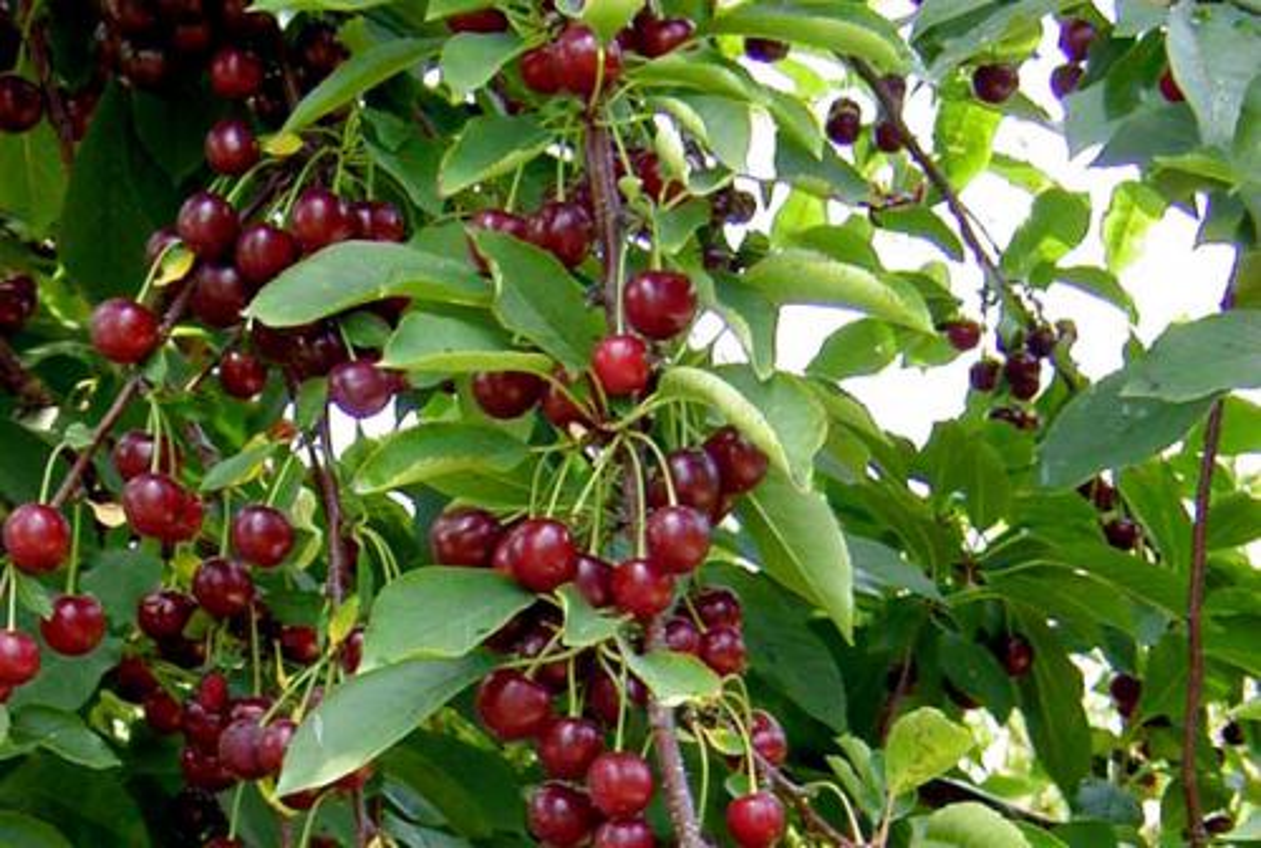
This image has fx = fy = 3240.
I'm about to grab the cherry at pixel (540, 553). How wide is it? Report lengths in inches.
About 0.7 inches.
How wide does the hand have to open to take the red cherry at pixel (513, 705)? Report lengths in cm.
About 1.8 centimetres.
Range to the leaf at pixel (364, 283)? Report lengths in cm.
About 80.9 centimetres.
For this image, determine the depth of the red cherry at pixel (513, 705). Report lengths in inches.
About 30.3 inches.
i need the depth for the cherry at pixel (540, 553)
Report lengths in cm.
About 75.6 centimetres.
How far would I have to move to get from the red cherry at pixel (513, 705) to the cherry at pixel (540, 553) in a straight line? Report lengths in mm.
About 40 millimetres.
